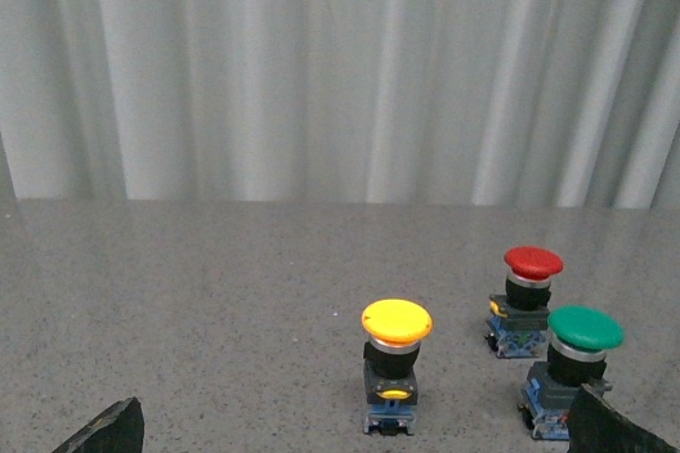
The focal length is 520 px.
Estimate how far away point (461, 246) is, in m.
0.572
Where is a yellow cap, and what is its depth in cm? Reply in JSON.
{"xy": [396, 321], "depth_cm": 28.5}
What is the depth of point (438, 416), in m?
0.328
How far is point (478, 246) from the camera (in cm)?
57.2
